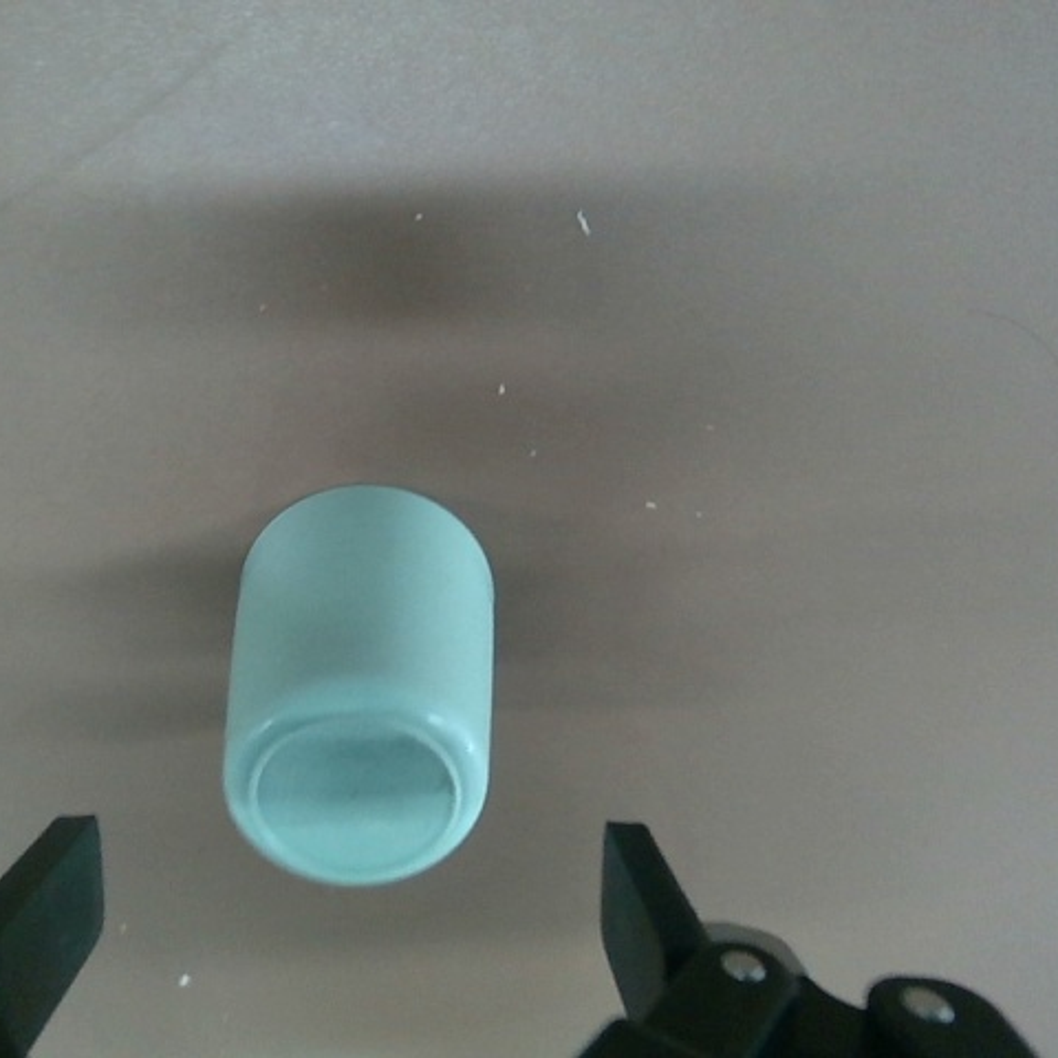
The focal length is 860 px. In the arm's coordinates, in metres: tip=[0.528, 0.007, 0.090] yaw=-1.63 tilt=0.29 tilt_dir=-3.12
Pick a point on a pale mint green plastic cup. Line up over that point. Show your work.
Pale mint green plastic cup: pixel (364, 616)
Going straight down, the gripper lands at: (363, 788)
Offset right in the image ≈ 0.000 m
Offset up in the image ≈ 0.026 m
Image right, in the arm's axes = (cos(yaw), sin(yaw)) = (cos(-1.63), sin(-1.63)) = (-0.059, -0.998)
Image up, in the arm's axes = (-sin(yaw), cos(yaw)) = (0.998, -0.059)
Move = offset right * image right + offset up * image up = 0.000 * (-0.059, -0.998) + 0.026 * (0.998, -0.059) = (0.026, -0.002) m
Goal = tip + move = (0.528, 0.007) + (0.026, -0.002) = (0.554, 0.005) m
Distance to move = sqrt(0.026^2 + (-0.002)^2) = 0.026 m
Lined up to begin with (within 0.02 m)? 0.026 >= 0.02, so no
